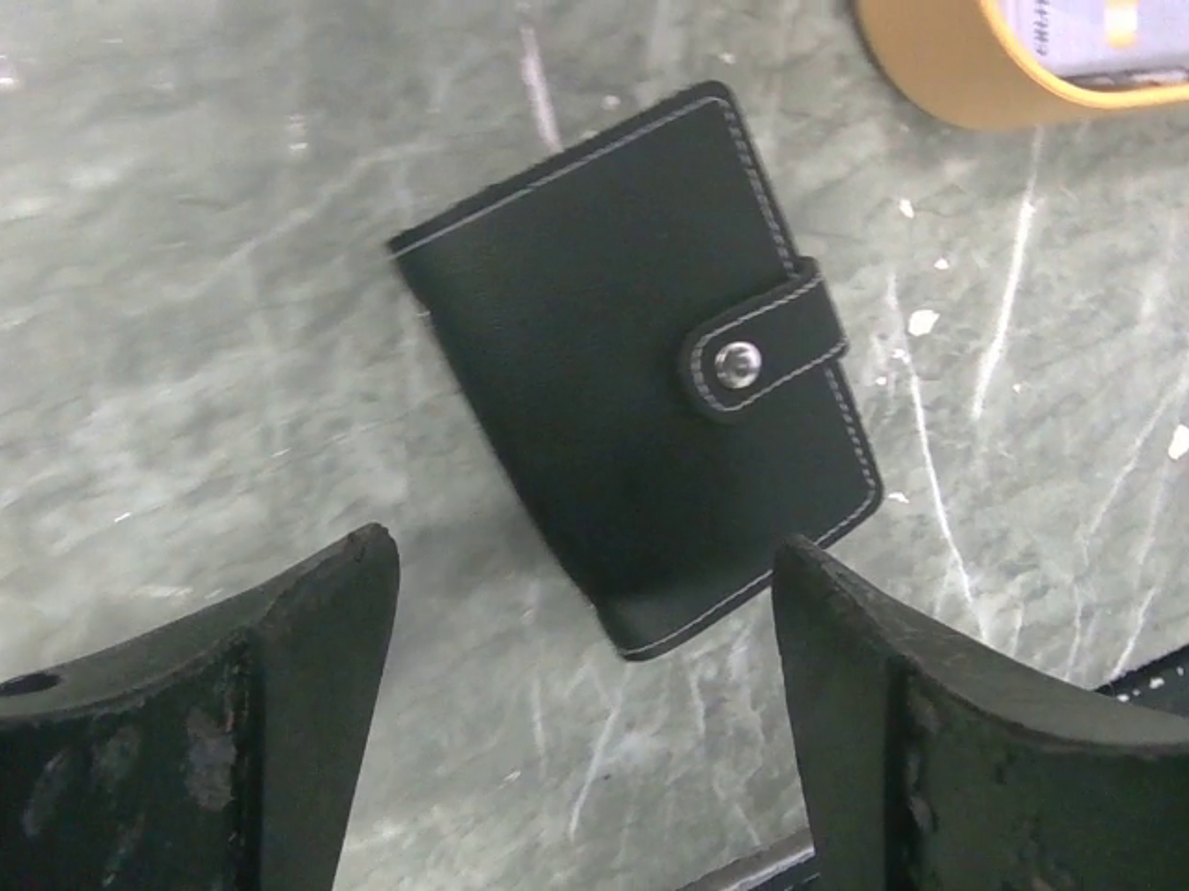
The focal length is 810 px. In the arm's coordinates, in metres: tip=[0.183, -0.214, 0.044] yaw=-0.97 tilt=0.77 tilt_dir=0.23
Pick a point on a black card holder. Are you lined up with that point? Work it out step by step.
Black card holder: pixel (623, 296)
Where the gripper would land if lowered straight down: (558, 518)
Error right in the image ≈ 0.013 m
Error up in the image ≈ 0.046 m
Image right, in the arm's axes = (cos(yaw), sin(yaw)) = (cos(-0.97), sin(-0.97)) = (0.565, -0.825)
Image up, in the arm's axes = (-sin(yaw), cos(yaw)) = (0.825, 0.565)
Move = error right × image right + error up × image up = 0.013 × (0.565, -0.825) + 0.046 × (0.825, 0.565) = (0.045, 0.015) m
Goal = tip + move = (0.183, -0.214) + (0.045, 0.015) = (0.228, -0.199) m
Length of the move = √(0.045² + 0.015²) = 0.047 m
Lined up (within 0.02 m)? 0.047 ≥ 0.02, so no
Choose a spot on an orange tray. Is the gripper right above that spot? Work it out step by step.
Orange tray: pixel (952, 54)
Where the gripper would land if lowered straight down: (558, 518)
Error right in the image ≈ 0.078 m
Error up in the image ≈ 0.094 m
Image right, in the arm's axes = (cos(yaw), sin(yaw)) = (cos(-0.97), sin(-0.97)) = (0.565, -0.825)
Image up, in the arm's axes = (-sin(yaw), cos(yaw)) = (0.825, 0.565)
Move = error right × image right + error up × image up = 0.078 × (0.565, -0.825) + 0.094 × (0.825, 0.565) = (0.122, -0.011) m
Goal = tip + move = (0.183, -0.214) + (0.122, -0.011) = (0.305, -0.225) m
Length of the move = √(0.122² + (-0.011)²) = 0.122 m
Lined up (within 0.02 m)? 0.122 ≥ 0.02, so no
